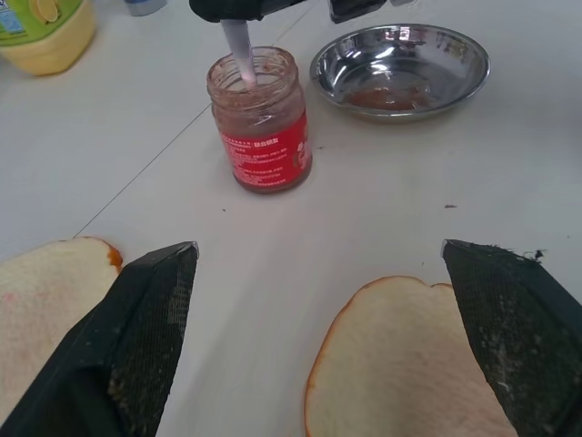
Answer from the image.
### Does this frame include the shallow metal dish? Return a boolean.
True

